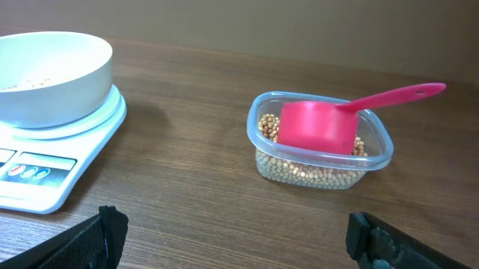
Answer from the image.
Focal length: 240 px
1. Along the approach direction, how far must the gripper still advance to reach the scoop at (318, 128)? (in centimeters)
15.3 cm
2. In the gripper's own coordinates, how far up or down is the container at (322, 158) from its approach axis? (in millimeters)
Down: 52 mm
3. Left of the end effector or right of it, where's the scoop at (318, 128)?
Right
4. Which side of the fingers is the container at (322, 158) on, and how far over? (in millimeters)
Right: 84 mm
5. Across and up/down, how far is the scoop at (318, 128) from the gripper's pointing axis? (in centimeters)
Right: 8.1 cm, down: 2.5 cm
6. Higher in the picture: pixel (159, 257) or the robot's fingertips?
The robot's fingertips
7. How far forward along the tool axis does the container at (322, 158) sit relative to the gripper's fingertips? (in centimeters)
13.8 cm
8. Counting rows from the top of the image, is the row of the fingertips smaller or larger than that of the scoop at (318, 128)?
Larger
